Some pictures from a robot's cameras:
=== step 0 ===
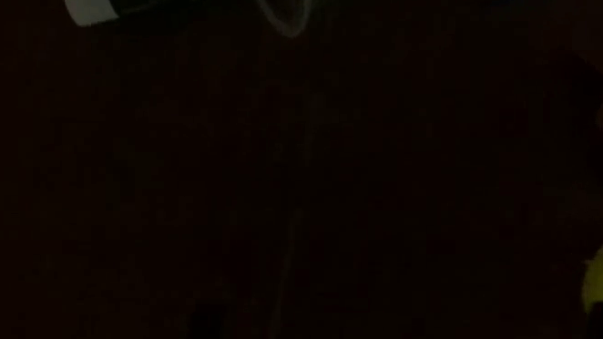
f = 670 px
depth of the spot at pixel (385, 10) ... 28.2 centimeters
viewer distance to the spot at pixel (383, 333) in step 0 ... 28.1 centimeters
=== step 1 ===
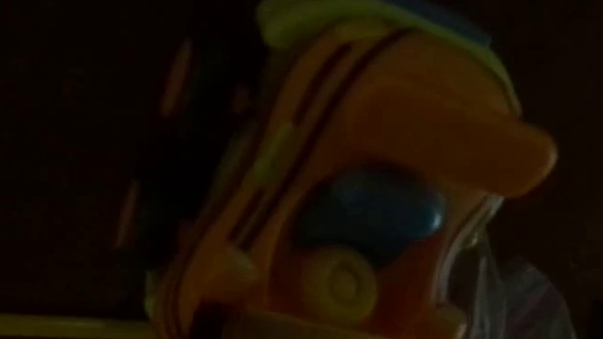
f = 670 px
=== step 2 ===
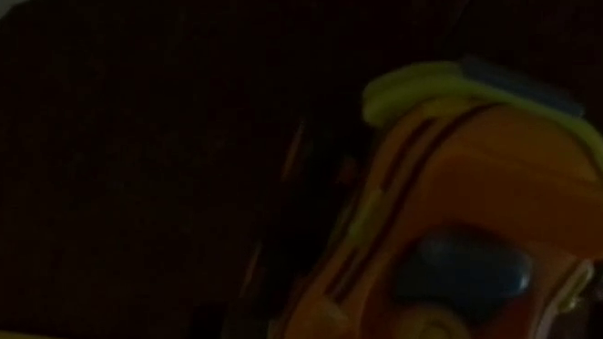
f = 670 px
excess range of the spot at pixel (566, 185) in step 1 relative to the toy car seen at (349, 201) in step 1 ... 8.6 centimeters
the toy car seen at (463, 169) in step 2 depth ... 15.9 centimeters
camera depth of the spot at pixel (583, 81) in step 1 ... 21.4 centimeters
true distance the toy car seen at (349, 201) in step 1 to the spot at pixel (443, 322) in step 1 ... 4.1 centimeters
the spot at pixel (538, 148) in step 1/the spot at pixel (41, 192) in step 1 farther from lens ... the spot at pixel (41, 192) in step 1
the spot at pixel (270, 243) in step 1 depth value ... 15.3 centimeters
